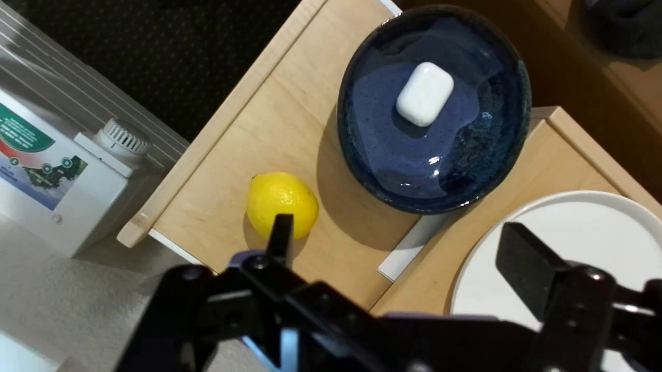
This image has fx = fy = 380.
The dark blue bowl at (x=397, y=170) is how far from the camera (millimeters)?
About 394mm
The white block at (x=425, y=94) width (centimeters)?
About 4.3cm
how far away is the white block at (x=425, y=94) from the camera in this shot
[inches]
About 14.5in
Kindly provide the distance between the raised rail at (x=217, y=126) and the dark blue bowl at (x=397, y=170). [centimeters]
About 19.2cm
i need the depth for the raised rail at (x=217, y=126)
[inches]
About 15.4in
